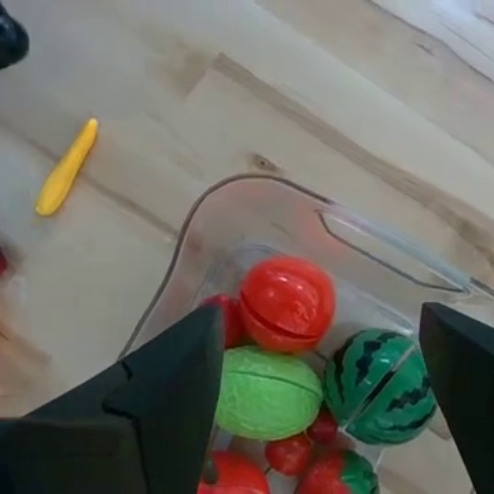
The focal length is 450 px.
the striped melon @ (378, 386) ↔ the tomato @ (286, 294) distance (inches): 2.6
the tomato @ (286, 294) grip opening (inches): 2.0
